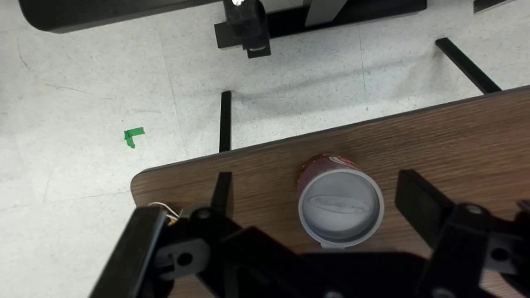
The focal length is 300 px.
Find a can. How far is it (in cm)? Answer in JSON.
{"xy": [340, 207], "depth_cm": 23.4}
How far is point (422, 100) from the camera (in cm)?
101.5
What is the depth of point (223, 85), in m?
1.073
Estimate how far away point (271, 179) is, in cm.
30.7
